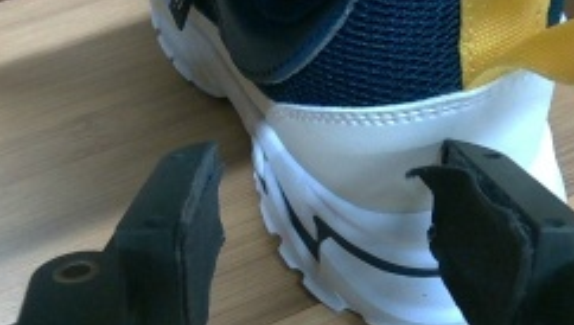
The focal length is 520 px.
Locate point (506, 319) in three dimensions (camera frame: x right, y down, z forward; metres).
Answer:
(0.035, 0.025, 0.080)

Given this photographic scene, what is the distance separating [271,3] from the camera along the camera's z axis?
0.12m

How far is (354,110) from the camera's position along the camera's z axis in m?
0.12

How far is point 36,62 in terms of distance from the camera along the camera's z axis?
0.22 metres

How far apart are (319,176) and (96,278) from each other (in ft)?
0.24

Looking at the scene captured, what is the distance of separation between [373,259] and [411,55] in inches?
2.15

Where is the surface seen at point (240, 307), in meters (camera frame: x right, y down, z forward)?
(-0.014, 0.044, 0.152)

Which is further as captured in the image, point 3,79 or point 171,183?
point 3,79

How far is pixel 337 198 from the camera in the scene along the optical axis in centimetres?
13.3

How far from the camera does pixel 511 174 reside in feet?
0.30

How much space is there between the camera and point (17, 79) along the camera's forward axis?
0.701 feet

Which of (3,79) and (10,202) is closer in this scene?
(10,202)

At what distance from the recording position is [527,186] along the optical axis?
8.6cm

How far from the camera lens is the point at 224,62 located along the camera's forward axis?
0.552 feet

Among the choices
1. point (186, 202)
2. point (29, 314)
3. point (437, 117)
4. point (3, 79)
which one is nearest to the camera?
point (29, 314)

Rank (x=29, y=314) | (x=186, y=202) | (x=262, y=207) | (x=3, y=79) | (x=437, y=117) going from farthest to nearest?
(x=3, y=79)
(x=262, y=207)
(x=437, y=117)
(x=186, y=202)
(x=29, y=314)

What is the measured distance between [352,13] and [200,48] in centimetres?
8.8

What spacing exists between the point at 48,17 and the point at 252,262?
0.15 meters

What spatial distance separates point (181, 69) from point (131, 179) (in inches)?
1.84

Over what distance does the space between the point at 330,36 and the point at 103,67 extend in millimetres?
137

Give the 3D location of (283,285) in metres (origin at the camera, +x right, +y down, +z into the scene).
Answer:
(-0.001, 0.038, 0.155)

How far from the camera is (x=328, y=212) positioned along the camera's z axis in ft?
0.45

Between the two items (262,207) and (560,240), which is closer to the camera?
(560,240)
